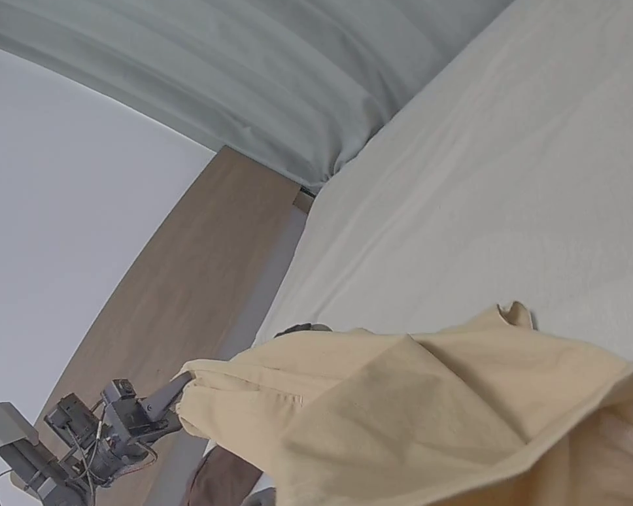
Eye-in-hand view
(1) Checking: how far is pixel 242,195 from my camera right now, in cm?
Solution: Pixel 242,195 sits about 137.1 centimetres away.
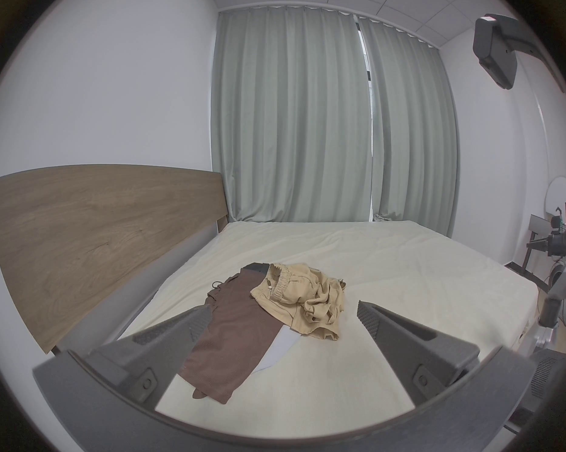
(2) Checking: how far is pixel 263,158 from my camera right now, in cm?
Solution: Pixel 263,158 sits about 132.3 centimetres away.
